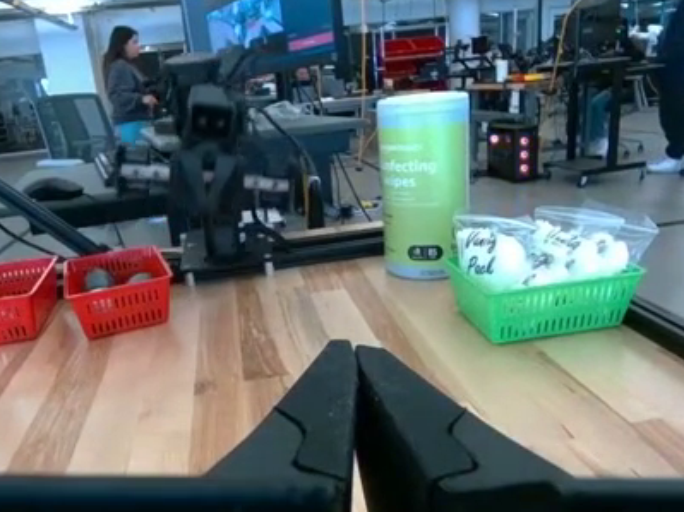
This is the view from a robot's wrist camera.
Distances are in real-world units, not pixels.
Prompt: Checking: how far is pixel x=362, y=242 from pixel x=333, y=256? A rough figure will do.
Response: 50 millimetres

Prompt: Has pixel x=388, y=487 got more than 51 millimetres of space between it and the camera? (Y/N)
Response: Y

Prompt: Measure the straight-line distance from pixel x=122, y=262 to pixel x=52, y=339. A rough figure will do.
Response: 141 millimetres

